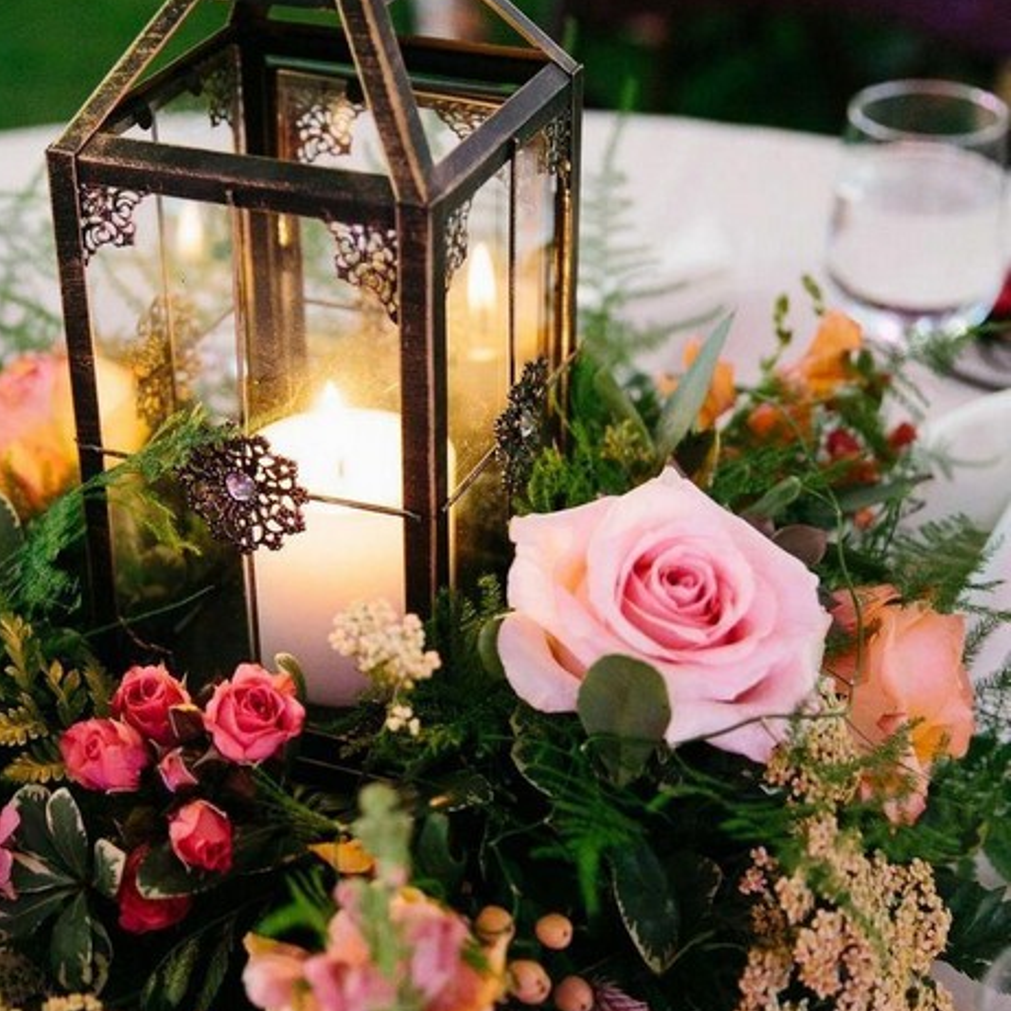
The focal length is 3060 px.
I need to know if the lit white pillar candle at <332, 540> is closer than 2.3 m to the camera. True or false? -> True
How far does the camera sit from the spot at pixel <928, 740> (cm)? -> 94 cm
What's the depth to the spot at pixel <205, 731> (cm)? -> 95 cm
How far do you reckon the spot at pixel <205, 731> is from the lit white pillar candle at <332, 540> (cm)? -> 8 cm
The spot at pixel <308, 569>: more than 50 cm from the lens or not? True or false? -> True
